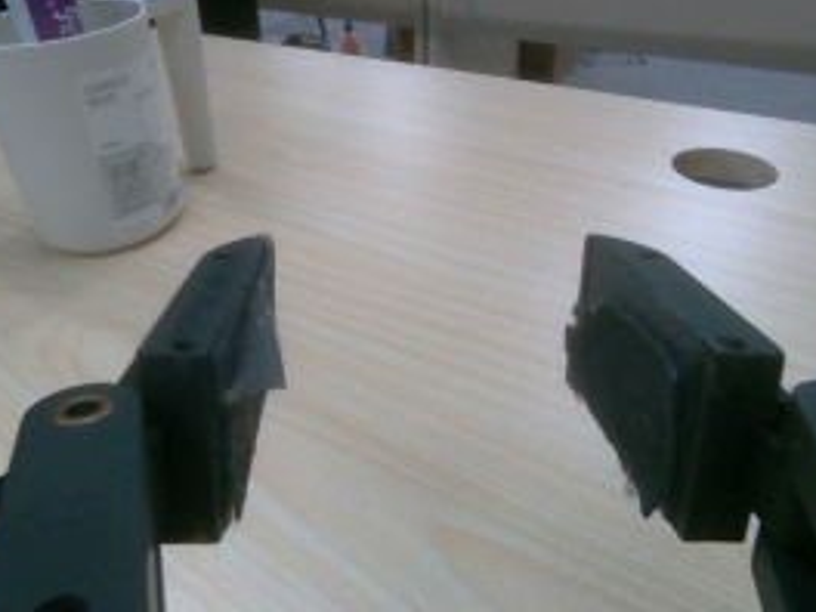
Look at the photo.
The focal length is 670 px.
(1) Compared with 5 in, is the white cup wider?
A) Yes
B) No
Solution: B
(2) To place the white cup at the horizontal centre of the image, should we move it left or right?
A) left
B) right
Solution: B
